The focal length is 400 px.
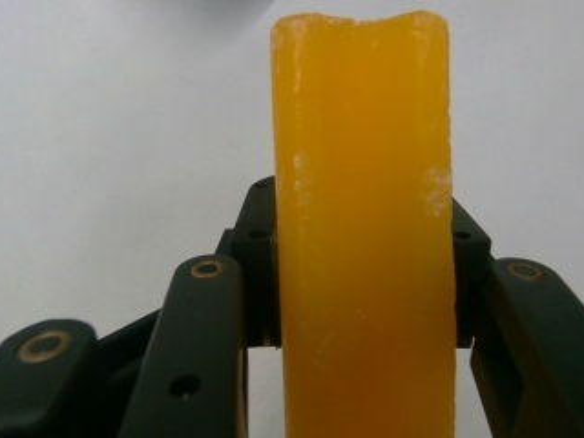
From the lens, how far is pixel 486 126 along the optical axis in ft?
0.63

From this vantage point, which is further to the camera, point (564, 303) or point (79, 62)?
point (79, 62)

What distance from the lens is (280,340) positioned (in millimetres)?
87

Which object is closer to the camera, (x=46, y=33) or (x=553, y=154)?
(x=553, y=154)

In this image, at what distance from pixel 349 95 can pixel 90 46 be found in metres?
0.20

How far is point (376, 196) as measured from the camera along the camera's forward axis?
7.4 cm

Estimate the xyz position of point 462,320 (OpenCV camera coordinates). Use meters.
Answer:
(0.037, 0.022, 0.082)

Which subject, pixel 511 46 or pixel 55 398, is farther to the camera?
pixel 511 46

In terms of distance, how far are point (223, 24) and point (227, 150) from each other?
0.07m

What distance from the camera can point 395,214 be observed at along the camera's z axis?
74 mm

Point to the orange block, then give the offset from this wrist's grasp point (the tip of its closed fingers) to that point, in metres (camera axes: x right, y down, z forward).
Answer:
(364, 227), offset (0.002, 0.006, -0.033)

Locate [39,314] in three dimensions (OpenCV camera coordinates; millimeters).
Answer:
(-120, 46, 196)

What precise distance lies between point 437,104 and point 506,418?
5.8 cm

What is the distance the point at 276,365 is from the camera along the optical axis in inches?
7.24

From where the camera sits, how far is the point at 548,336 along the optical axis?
0.06 meters

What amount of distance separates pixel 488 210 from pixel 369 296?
13.9 cm

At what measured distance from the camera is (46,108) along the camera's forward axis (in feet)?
0.69

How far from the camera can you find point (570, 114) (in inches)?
7.43
